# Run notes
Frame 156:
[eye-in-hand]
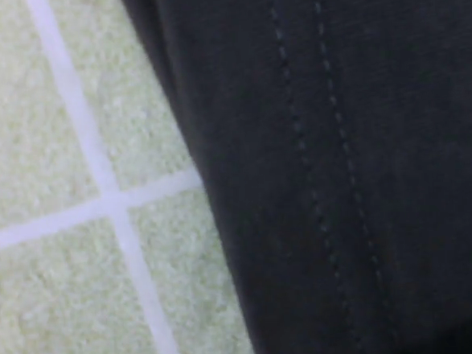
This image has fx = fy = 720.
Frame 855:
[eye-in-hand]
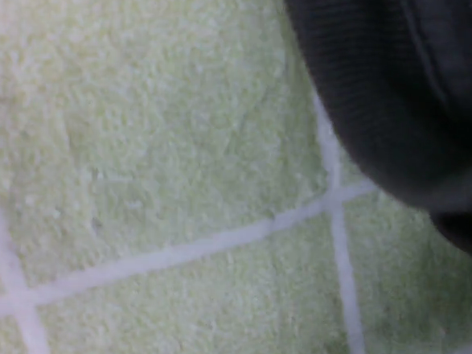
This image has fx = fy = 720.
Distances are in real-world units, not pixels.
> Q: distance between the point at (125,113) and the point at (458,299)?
7.0 cm
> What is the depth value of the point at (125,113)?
10.1 cm
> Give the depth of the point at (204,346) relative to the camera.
11.6 cm
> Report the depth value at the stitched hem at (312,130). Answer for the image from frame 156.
10.0 cm
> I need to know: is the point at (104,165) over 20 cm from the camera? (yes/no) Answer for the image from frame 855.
no
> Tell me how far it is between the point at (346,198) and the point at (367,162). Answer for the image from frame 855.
2.8 cm
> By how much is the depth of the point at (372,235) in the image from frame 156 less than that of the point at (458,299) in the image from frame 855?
2.7 cm
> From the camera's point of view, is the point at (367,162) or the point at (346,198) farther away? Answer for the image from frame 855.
the point at (346,198)
